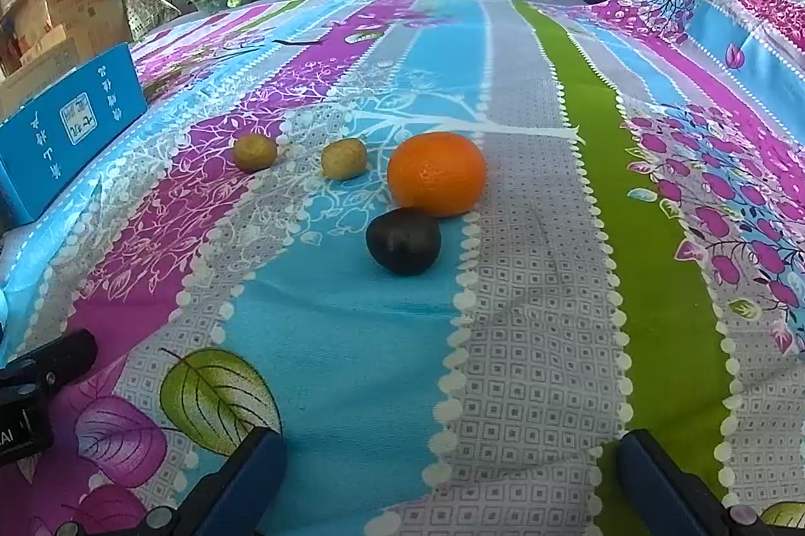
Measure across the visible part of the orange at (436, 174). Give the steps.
Physical size ≈ 4.0 cm
Edges: (387, 174), (485, 174)
Size in the image = 485 - 387 = 98 px
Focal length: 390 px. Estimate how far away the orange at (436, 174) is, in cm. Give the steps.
Depth = focal length × physical size / size in the image = 390 × 4.0 / 98 = 15.9 cm
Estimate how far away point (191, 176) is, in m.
0.181
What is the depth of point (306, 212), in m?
0.165
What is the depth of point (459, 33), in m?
0.356
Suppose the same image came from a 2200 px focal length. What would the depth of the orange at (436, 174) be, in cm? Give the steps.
Depth = focal length × physical size / size in the image = 2200 × 4.0 / 98 = 89.8 cm
